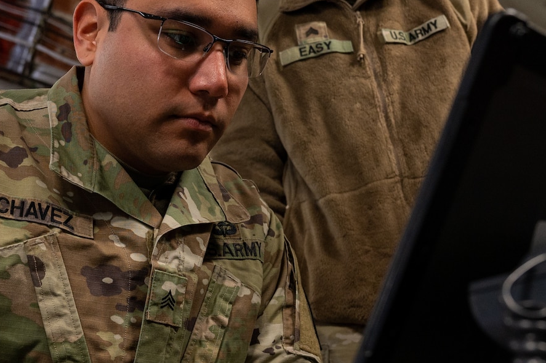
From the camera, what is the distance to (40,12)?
500cm

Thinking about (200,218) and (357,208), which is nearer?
(200,218)

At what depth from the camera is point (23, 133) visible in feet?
4.11

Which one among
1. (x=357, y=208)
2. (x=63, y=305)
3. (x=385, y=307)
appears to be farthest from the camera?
(x=357, y=208)

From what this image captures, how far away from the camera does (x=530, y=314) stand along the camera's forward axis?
46 centimetres

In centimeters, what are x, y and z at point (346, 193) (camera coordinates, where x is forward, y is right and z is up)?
(183, 16, -3)

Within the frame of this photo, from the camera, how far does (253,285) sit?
4.44 ft

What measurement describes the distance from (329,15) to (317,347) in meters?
0.87

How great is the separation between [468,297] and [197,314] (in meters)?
0.74

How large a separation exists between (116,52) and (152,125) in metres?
0.14

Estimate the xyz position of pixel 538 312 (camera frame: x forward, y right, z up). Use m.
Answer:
(0.46, 0.14, -0.07)

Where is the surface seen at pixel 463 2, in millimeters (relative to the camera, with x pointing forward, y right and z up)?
(2030, 450, 424)

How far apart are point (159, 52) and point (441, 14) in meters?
0.91

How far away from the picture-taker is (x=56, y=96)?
1338 millimetres

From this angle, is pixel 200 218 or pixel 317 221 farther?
pixel 317 221

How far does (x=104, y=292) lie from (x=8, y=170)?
0.70 ft

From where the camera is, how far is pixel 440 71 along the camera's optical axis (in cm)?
190

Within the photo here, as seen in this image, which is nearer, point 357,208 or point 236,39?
point 236,39

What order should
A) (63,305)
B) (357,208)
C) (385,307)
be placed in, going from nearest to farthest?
(385,307), (63,305), (357,208)

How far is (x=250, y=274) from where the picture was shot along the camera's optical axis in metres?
1.36

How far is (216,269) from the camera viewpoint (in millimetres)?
1306

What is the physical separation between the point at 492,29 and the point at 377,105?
4.40ft

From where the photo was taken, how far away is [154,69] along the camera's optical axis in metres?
1.28
